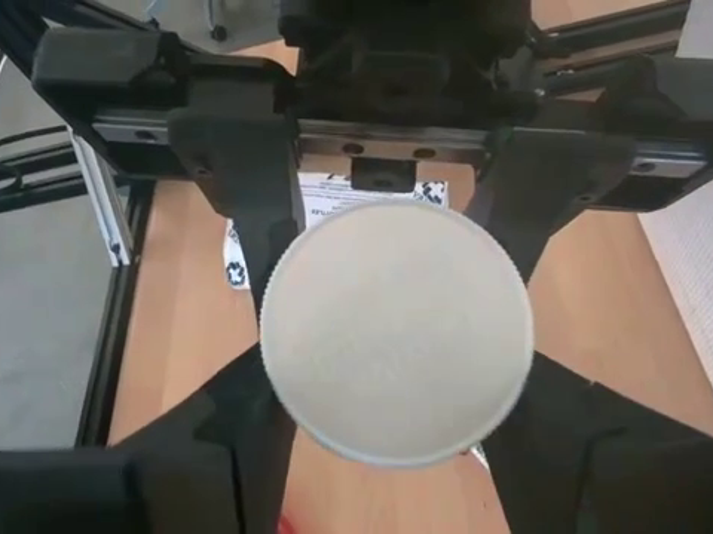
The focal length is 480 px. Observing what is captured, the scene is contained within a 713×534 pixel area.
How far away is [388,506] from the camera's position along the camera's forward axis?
32.3 centimetres

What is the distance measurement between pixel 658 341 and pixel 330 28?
1.071ft

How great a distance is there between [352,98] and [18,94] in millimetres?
2506

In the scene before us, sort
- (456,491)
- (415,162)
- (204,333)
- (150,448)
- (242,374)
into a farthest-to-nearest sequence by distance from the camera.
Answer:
(204,333) → (456,491) → (415,162) → (242,374) → (150,448)

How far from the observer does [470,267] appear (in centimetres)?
7.5

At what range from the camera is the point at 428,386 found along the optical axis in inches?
2.94

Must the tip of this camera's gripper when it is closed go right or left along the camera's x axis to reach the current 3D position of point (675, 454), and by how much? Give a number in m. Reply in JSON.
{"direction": "right", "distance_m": 0.027}

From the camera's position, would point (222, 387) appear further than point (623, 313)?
No

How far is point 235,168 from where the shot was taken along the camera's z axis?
11.3 centimetres

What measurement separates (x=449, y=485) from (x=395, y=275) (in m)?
0.289

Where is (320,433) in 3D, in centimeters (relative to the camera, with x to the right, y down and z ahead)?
(-0.6, 2.6, 7.4)

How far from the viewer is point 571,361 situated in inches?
13.52

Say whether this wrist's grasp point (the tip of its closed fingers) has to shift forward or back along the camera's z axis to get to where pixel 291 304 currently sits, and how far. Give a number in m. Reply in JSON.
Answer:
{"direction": "back", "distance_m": 0.031}

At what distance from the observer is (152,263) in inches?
18.53

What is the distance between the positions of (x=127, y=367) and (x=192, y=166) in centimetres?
36.1

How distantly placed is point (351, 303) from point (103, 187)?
45.8cm

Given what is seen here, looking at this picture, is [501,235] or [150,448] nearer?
[150,448]

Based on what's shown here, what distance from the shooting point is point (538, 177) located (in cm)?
11.2

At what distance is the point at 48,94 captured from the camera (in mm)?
116

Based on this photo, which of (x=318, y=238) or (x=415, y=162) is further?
(x=415, y=162)

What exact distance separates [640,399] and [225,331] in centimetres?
31.8

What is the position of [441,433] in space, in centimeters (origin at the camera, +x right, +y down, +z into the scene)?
(1.3, 2.5, 7.3)

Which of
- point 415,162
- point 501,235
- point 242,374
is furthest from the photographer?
point 415,162

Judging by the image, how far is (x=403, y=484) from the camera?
0.327 m

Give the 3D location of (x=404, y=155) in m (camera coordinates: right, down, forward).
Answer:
(0.013, -0.031, 0.135)

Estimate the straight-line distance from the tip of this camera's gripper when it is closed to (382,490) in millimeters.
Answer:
257

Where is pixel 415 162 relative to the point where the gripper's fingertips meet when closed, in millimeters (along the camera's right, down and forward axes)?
(12, -50, 35)
